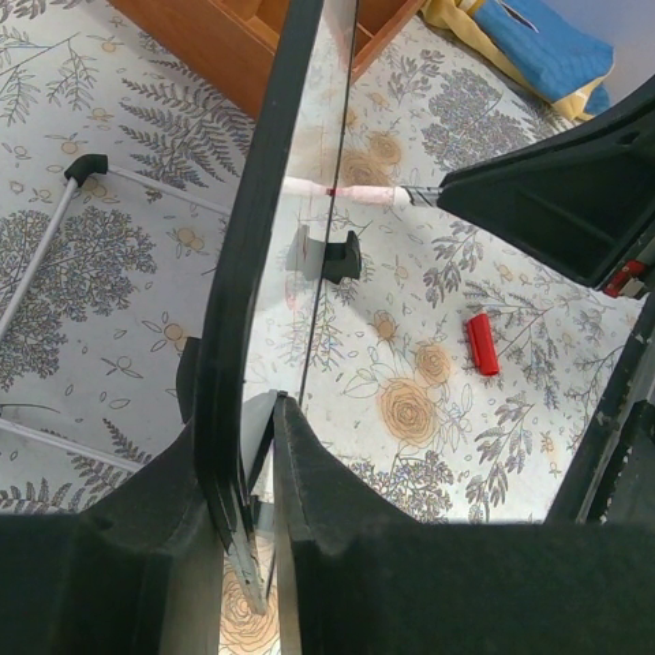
1. Along the line the hand is pointing, how far ahead of the fingertips does the red marker cap near [479, 333] lie? Reply in plain English.
Along the tool axis, the red marker cap near [479, 333] sits beyond the tool tip by 165 millimeters.
2. Tell me which way, left or right, the TCP should go for the red marker cap near [479, 333]. Reply in plain English.
In this image, the red marker cap near [479, 333] sits on the gripper's right.
